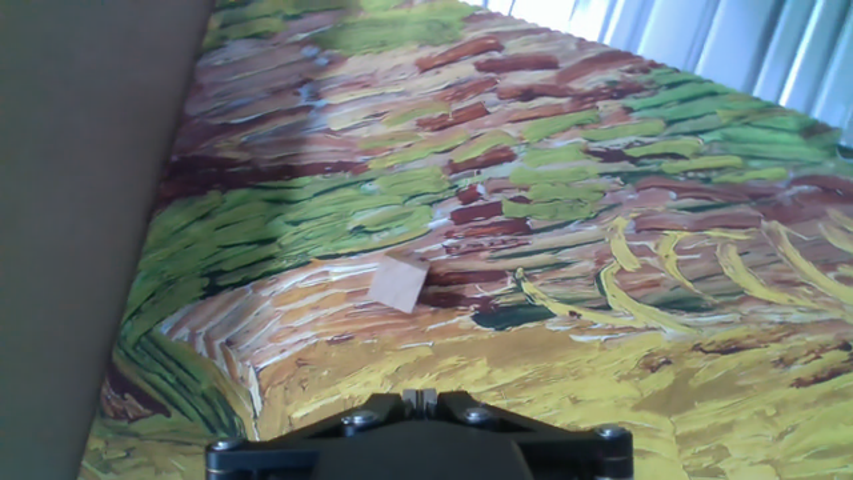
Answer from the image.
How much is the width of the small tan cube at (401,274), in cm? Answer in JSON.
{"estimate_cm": 3.0}
